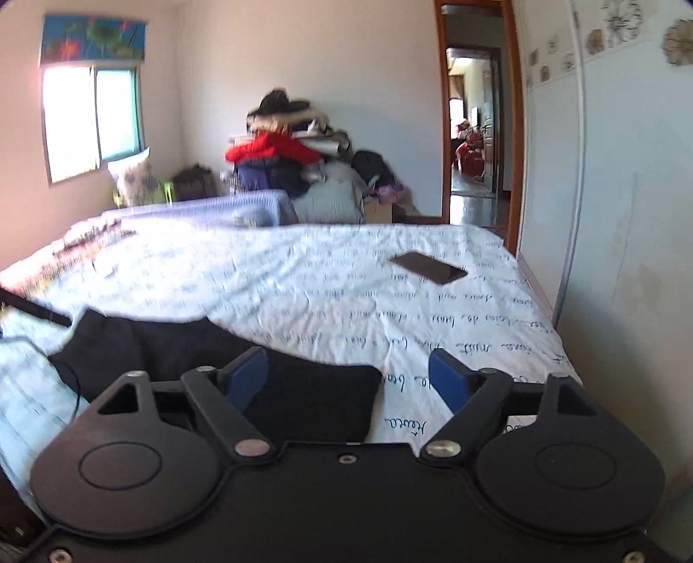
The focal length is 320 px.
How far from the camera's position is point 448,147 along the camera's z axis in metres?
2.459

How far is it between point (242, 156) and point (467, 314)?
88.33 inches

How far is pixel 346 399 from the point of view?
310 millimetres

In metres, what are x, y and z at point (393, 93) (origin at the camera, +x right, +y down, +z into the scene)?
(0.365, -1.566, 2.357)

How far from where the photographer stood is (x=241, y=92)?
8.520ft

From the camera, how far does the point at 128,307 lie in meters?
0.570

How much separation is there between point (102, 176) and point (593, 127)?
317.2 cm

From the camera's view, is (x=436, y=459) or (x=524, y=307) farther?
(x=524, y=307)

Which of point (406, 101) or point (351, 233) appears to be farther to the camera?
point (406, 101)

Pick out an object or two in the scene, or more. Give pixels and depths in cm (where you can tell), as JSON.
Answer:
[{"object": "dark phone", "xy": [428, 267], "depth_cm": 63.7}, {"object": "pants", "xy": [173, 346], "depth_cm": 44.2}, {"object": "thin black cable", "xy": [78, 393]}]

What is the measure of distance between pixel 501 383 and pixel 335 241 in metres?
0.763

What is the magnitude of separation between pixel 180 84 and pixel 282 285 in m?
3.393

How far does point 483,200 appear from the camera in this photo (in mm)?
3798

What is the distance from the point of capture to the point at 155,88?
241.9 cm

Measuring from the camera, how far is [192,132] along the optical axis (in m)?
2.879

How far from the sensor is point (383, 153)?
2599 mm

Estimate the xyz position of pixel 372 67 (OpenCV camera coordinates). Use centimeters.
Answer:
(19.7, -180.0, 229.1)

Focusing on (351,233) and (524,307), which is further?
(351,233)
